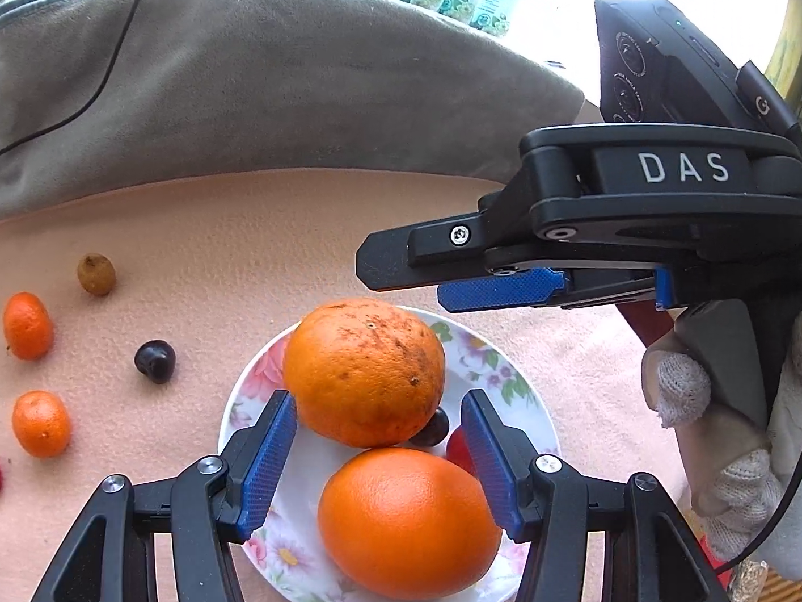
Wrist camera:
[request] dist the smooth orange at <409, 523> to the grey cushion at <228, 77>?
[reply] roughly 0.28 m
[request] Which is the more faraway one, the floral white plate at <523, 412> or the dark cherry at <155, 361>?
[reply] the floral white plate
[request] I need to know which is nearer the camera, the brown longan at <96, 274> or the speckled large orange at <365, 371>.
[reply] the speckled large orange
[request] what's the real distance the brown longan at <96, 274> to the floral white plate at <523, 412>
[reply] roughly 0.28 m
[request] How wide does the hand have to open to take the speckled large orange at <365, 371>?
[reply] roughly 0.07 m
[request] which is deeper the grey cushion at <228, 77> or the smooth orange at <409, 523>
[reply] the grey cushion
